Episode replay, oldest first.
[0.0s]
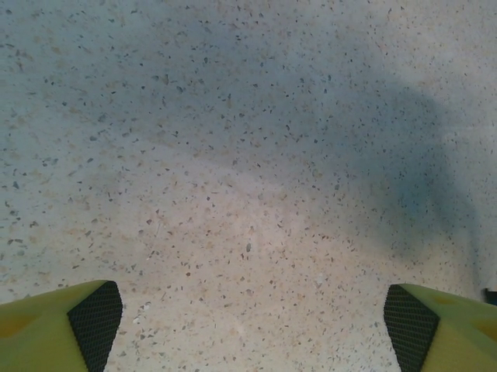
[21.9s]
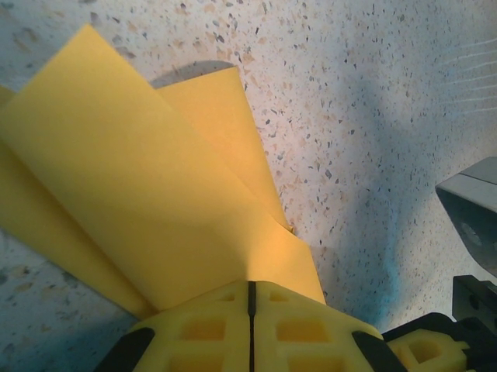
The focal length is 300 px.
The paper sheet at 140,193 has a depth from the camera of 0.072 m.
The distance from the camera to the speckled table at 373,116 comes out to 0.157 m.
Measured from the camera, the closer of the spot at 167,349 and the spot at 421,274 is the spot at 167,349.
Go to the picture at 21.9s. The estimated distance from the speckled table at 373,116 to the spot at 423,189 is 0.092 m.
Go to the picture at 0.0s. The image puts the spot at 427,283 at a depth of 0.276 m.
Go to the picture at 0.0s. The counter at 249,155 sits 0.197 m from the camera.
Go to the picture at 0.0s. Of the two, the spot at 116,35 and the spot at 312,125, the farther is the spot at 312,125.
